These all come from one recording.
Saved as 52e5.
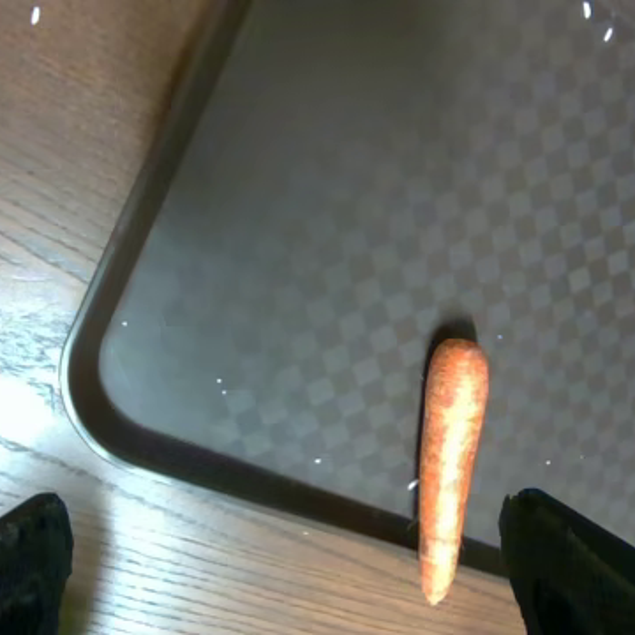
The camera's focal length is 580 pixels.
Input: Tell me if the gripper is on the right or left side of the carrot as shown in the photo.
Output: left
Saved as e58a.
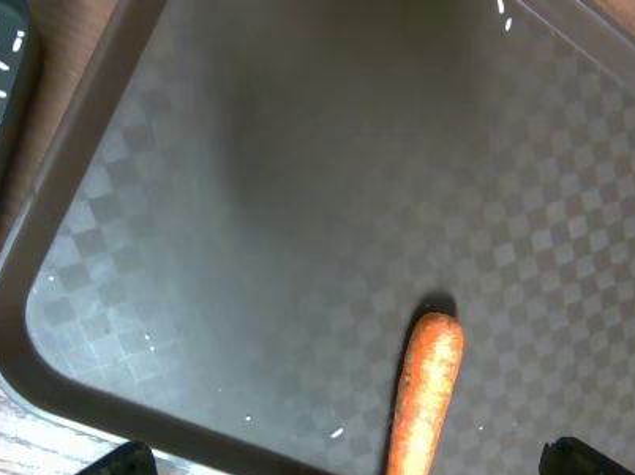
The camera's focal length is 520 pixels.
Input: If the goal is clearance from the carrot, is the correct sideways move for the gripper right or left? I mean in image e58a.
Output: left
